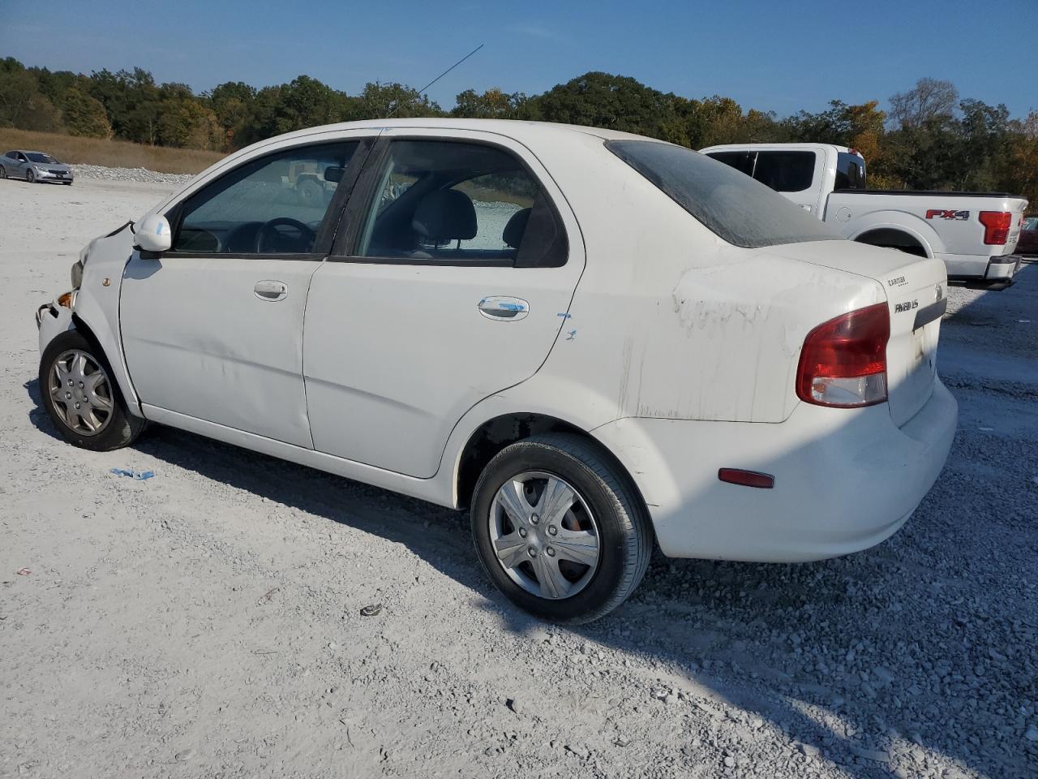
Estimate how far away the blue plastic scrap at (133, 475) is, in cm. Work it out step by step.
Opposite edges: (111, 472), (154, 476)
Real size ~ 23.2 cm
Apparent size = sqrt((154 - 111)**2 + (476 - 472)**2) = 43 px
Focal length ~ 810 px
Distance = focal length * real size / apparent size = 810 * 23.2 / 43 = 437.0 cm
